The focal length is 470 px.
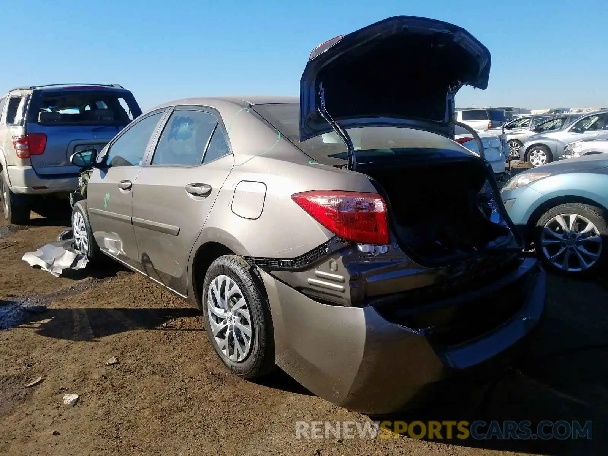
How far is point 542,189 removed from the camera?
466 cm

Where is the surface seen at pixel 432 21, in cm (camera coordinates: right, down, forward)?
(68, -110, 253)

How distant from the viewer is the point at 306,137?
2.55 meters

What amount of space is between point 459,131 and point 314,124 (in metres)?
7.38

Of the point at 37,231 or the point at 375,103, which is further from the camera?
the point at 37,231

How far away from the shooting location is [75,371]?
308cm

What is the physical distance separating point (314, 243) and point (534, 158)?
47.0 feet

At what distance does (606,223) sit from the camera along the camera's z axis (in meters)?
4.30

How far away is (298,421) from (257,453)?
308mm

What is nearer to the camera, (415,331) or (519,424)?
(415,331)

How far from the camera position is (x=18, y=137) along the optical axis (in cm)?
642

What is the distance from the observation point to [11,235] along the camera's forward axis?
6.70 meters

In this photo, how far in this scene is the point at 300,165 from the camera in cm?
245

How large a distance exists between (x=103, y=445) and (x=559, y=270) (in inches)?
162

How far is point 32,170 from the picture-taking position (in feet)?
21.2

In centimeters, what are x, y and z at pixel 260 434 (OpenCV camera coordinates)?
(-22, 107, 246)

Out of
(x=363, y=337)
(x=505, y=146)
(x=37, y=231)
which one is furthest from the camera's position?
(x=505, y=146)

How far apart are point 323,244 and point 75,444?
163 centimetres

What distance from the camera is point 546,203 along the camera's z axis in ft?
15.3

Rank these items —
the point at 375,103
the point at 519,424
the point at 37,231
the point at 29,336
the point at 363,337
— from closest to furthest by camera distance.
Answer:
the point at 363,337 < the point at 519,424 < the point at 375,103 < the point at 29,336 < the point at 37,231

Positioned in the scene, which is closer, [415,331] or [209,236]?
[415,331]

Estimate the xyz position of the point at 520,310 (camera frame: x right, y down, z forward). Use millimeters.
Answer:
(1194, 454, 2615)

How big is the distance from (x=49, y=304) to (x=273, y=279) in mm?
2735
